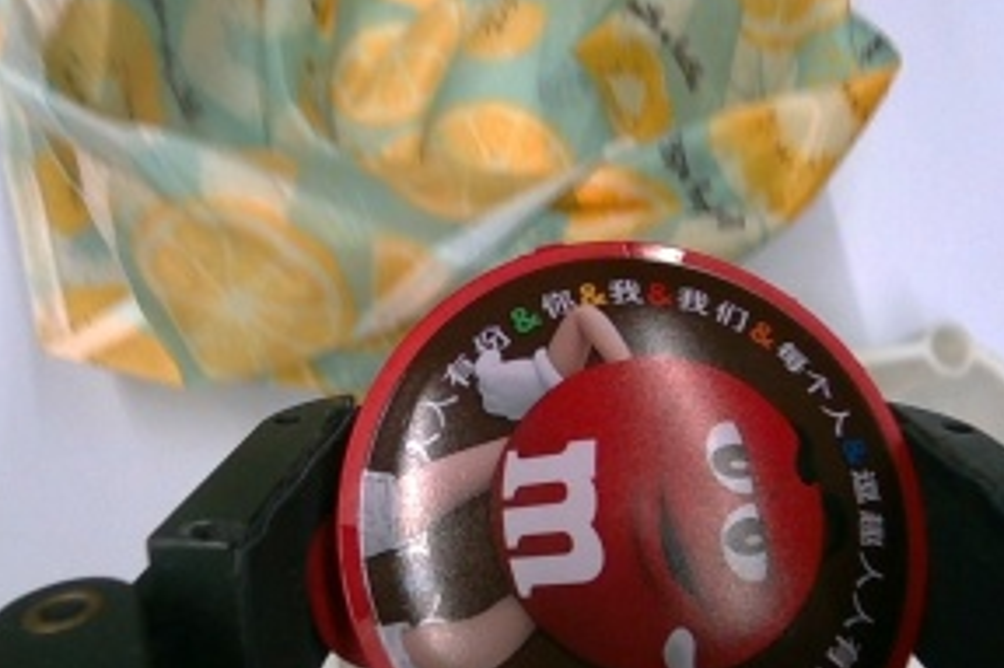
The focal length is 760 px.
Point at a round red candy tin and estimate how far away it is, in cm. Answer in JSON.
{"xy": [631, 536], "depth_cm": 7.9}
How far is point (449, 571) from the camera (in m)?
0.08
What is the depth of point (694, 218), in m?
0.17
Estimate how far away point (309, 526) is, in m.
0.08
